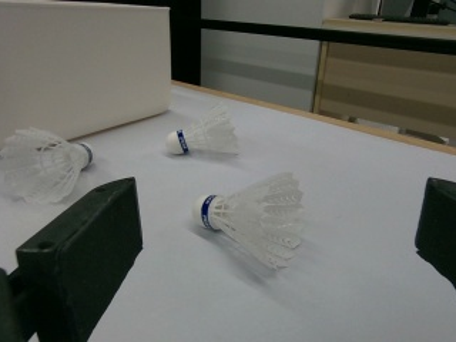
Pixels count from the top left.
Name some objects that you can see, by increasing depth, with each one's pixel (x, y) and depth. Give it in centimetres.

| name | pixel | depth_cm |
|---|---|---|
| white shuttlecock | [272, 262] | 20.8 |
| white shuttlecock | [214, 133] | 33.3 |

